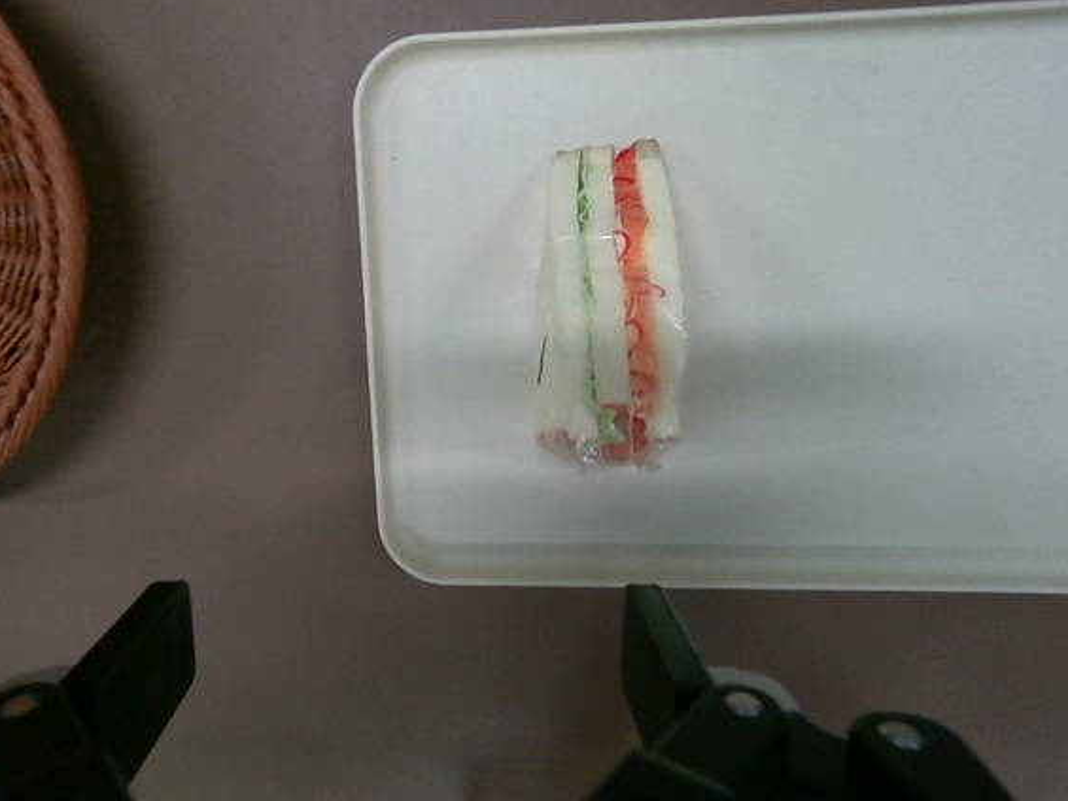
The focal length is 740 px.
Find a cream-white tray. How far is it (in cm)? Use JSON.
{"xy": [879, 272], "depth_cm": 33.3}
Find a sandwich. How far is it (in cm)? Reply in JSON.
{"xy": [613, 310], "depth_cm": 27.6}
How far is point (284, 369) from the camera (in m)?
0.373
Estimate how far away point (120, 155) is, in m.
0.356
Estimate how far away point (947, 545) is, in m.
0.356
